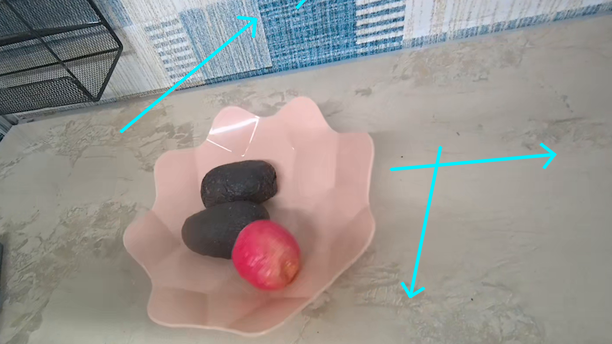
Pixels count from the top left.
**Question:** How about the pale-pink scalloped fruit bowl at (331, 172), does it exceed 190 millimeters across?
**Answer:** yes

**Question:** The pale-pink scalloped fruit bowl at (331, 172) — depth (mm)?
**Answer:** 312 millimeters

